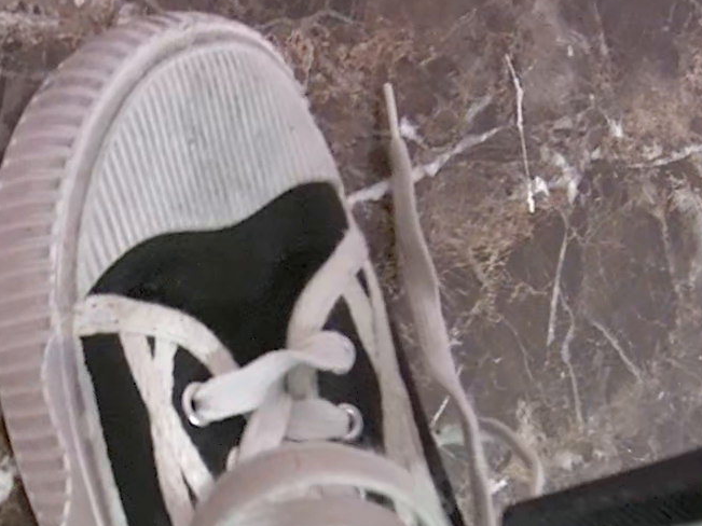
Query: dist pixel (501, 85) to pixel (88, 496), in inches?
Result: Approximately 8.9 inches.
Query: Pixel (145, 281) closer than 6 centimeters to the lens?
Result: No.
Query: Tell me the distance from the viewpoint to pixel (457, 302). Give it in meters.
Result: 0.275 meters.
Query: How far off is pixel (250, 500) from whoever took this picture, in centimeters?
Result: 13.6 centimeters from the camera.
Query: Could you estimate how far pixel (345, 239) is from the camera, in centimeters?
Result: Estimated at 18.1 centimeters.
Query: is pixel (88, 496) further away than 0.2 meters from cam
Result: No.
